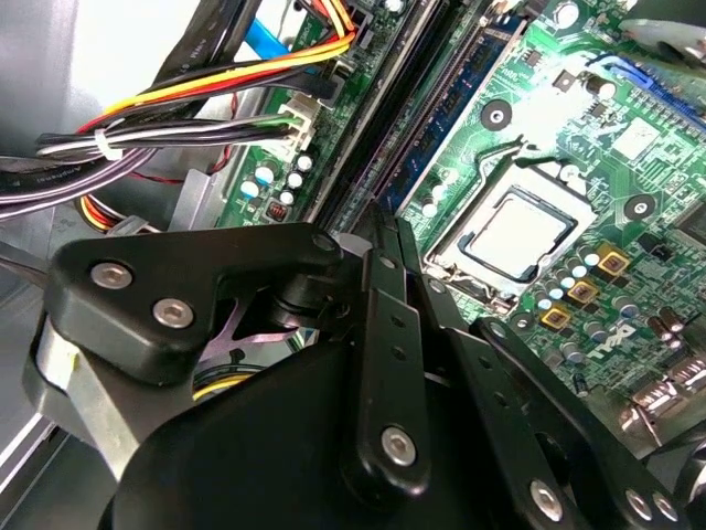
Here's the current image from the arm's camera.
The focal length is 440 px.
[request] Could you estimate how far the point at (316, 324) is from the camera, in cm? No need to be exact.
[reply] In camera coordinates, the point at (316, 324) has a depth of 12 cm.
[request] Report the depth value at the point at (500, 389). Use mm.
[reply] The point at (500, 389) is at a depth of 91 mm.
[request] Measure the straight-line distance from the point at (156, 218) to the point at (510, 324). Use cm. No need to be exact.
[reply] The real-world distance between the point at (156, 218) and the point at (510, 324) is approximately 19 cm.
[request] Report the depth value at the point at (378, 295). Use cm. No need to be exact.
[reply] The distance between the lens and the point at (378, 295) is 10 cm.
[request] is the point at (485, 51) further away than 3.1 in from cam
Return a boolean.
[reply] True
